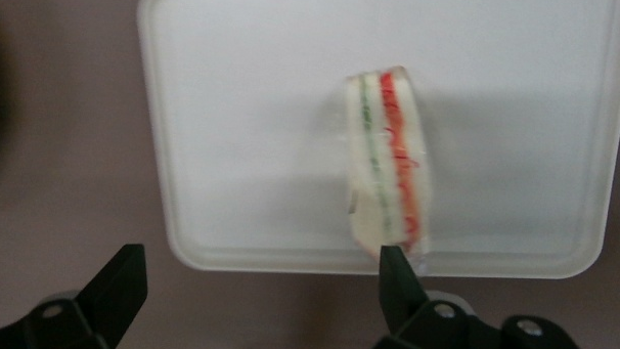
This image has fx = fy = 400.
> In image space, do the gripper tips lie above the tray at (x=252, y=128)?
No
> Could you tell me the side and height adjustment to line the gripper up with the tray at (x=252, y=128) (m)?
Left by 0.025 meters, up by 0.016 meters
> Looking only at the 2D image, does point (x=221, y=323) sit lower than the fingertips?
Yes
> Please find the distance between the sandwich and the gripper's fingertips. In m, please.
0.153 meters
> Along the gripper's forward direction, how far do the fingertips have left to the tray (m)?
0.191 meters
